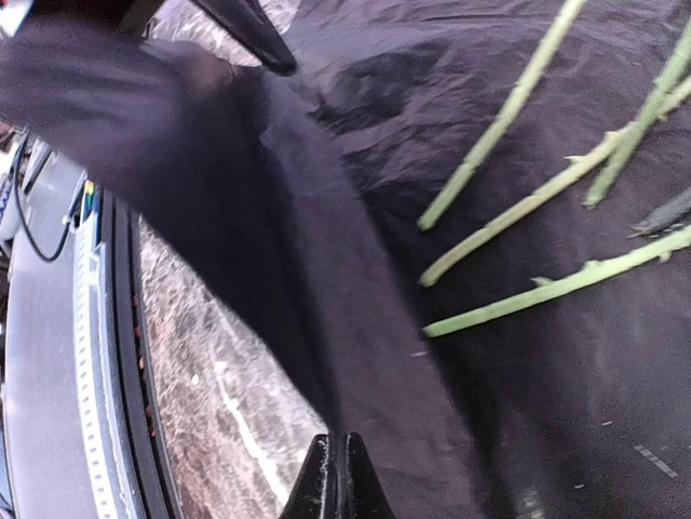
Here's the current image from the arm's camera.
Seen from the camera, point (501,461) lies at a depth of 103 millimetres.
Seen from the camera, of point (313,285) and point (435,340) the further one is point (313,285).
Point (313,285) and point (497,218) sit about 81 millimetres from each other.
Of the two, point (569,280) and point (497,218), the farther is point (497,218).
